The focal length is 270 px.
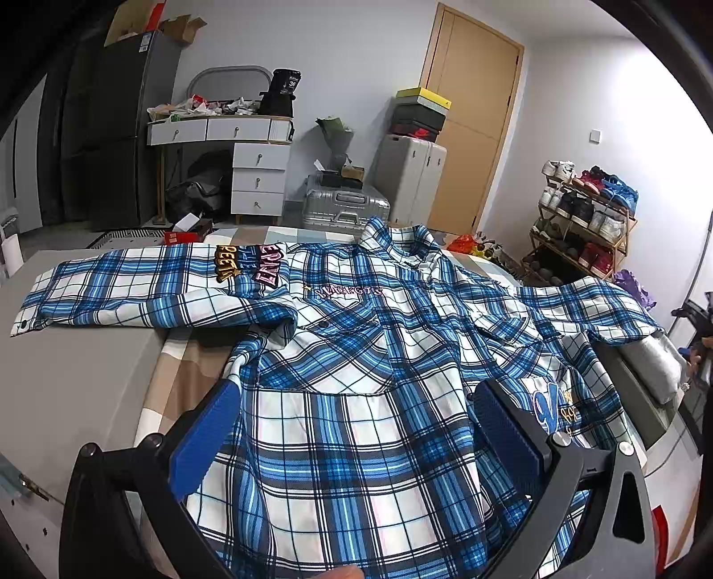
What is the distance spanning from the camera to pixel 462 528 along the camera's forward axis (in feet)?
0.416

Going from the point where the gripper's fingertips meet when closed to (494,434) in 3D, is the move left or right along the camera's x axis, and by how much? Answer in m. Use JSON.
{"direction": "right", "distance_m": 0.050}

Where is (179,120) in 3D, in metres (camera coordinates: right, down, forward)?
(-1.019, -1.052, 1.041)

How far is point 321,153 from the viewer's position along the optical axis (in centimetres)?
173.3

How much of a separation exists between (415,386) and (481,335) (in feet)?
0.561

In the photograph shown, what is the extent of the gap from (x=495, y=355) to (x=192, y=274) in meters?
0.375

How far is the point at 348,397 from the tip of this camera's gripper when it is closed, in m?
0.109

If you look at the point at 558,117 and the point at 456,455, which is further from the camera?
the point at 558,117

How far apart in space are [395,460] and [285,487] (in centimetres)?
8.5

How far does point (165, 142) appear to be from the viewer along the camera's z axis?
1.076 m

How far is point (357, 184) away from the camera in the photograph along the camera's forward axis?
152.3 centimetres

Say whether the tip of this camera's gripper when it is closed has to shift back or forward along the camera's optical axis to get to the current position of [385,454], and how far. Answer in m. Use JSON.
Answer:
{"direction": "forward", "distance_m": 0.060}

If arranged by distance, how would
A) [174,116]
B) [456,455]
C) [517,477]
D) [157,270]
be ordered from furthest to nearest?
[174,116]
[157,270]
[456,455]
[517,477]

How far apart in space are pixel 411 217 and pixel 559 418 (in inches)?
62.99

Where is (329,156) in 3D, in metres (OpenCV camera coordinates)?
(-0.208, -1.065, 1.749)

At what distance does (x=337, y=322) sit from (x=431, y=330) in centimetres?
11.1

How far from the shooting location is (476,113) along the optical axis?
180.9cm

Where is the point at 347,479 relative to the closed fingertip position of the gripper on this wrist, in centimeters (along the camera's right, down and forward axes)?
(-0.8, 8.7, 3.5)

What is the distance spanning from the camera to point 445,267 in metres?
0.484

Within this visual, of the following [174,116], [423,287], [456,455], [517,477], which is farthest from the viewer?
[174,116]

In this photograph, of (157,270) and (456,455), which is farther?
(157,270)

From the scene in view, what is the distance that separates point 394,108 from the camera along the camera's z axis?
1.660 m

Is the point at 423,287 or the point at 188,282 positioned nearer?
the point at 188,282

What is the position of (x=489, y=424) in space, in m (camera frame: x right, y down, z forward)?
(0.050, 0.045, 0.090)

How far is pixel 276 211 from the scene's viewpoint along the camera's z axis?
5.111ft

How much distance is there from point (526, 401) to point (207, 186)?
1.821m

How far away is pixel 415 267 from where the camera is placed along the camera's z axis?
0.491 metres
